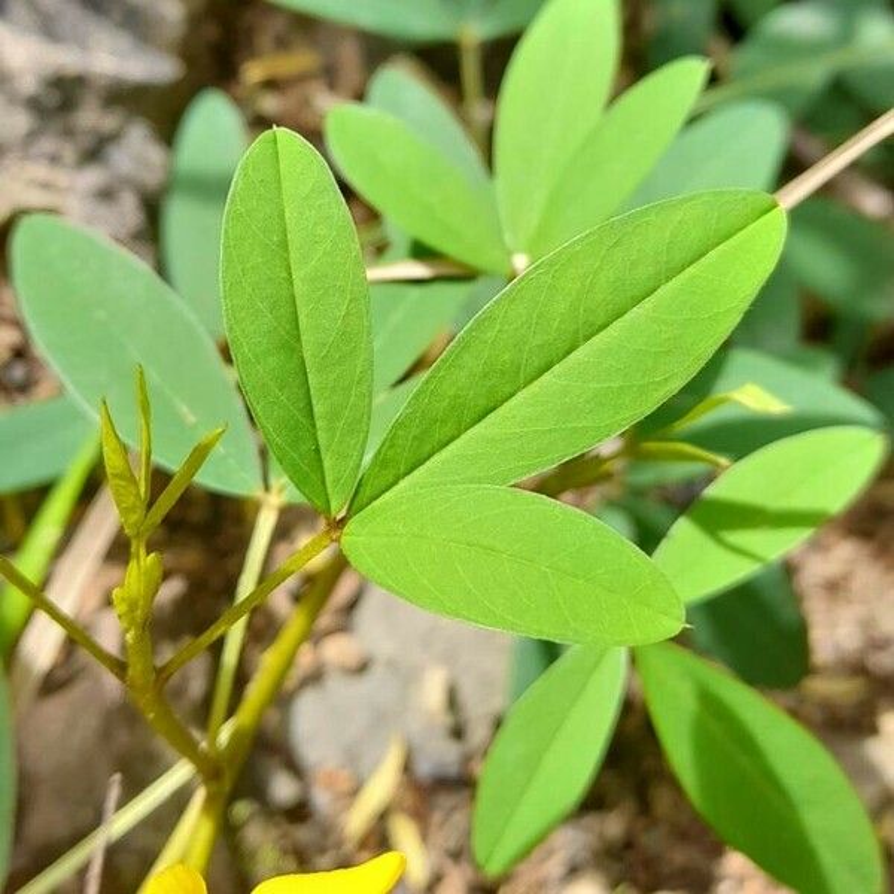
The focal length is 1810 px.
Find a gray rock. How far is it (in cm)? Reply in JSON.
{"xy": [404, 693], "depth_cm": 32.5}
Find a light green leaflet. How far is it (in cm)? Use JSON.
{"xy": [584, 343], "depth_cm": 18.9}
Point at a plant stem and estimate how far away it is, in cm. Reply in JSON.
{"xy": [260, 707], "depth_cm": 23.5}
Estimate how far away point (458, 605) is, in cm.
18.4
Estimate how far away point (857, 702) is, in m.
0.342
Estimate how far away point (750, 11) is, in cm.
38.0
